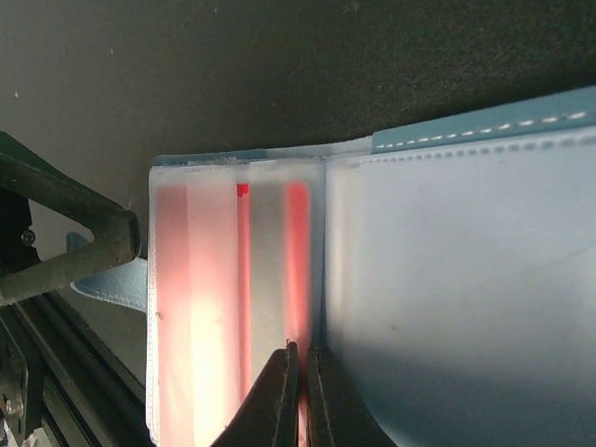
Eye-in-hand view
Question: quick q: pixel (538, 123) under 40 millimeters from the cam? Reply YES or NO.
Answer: NO

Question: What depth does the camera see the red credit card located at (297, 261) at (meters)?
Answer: roughly 0.093 meters

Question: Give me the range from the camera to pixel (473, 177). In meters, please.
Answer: roughly 0.072 meters

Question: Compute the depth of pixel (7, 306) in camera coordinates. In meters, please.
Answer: roughly 0.299 meters

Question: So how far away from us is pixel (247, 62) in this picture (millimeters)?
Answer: roughly 119 millimeters

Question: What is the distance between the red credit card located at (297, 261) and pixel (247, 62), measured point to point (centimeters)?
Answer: roughly 6.5 centimeters

